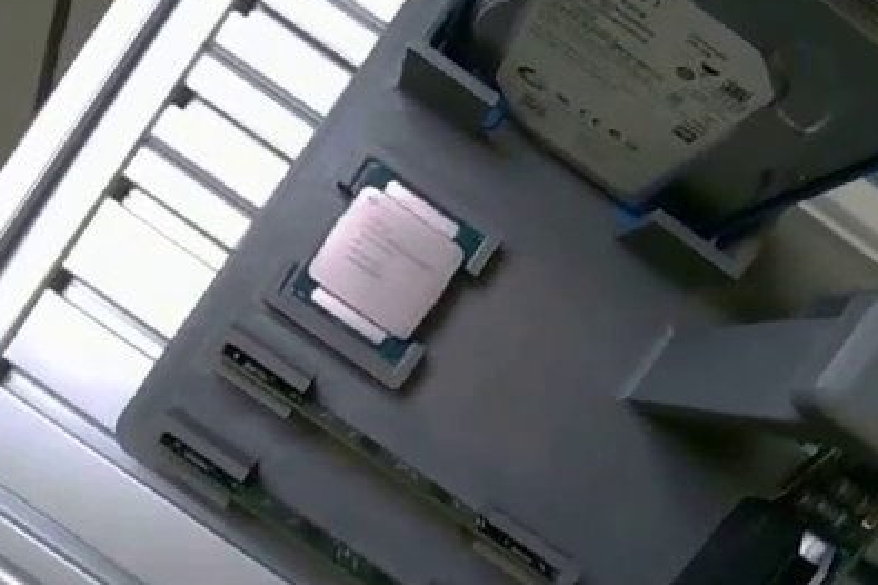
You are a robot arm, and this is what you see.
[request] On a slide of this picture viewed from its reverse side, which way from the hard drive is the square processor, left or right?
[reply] right
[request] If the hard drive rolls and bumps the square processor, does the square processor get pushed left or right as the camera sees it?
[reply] left
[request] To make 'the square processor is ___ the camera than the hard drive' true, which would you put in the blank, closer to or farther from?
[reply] farther from
